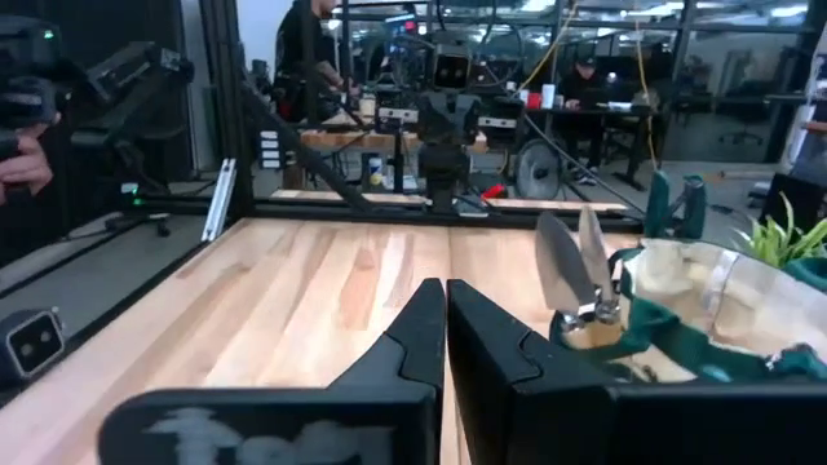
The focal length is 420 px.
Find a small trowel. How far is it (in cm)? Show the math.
Position in the image: (566, 284)
Edge pixels: (543, 214), (580, 327)
Size in the image = sqrt((580 - 543)^2 + (327 - 214)^2) = 119 px
True size: about 8.0 cm
Depth = focal length * true size / size in the image = 420 * 8.0 / 119 = 28.2 cm
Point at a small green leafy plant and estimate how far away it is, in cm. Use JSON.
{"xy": [779, 244], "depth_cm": 31.7}
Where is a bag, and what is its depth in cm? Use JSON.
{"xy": [725, 322], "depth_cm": 31.0}
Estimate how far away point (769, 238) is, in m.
0.324
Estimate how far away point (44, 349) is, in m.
0.364
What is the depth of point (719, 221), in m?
3.174
